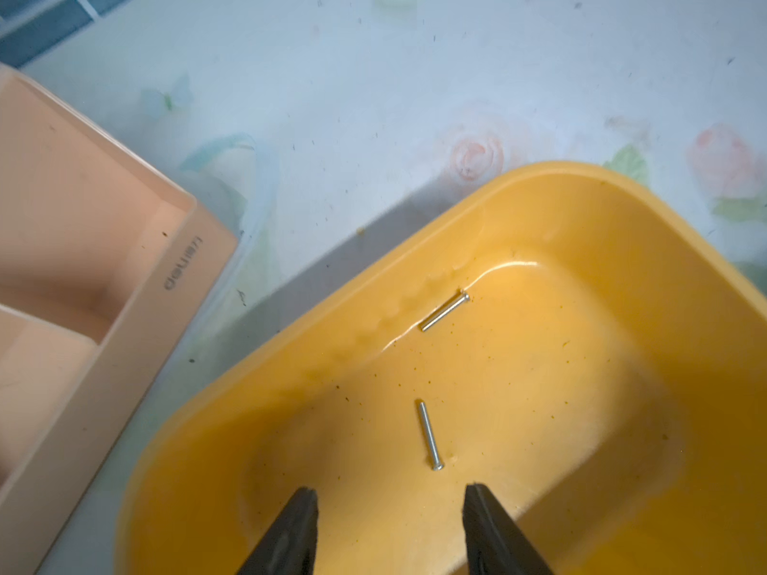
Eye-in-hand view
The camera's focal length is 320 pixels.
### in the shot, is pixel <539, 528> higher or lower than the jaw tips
Lower

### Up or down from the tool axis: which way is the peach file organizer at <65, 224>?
Up

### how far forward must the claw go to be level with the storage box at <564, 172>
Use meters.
About 0.080 m

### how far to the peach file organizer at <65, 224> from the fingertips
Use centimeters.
About 20.6 cm

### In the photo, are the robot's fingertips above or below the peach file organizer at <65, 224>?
Below

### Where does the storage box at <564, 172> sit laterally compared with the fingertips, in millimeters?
Right by 71 mm

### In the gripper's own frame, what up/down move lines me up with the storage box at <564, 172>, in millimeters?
Up by 74 mm

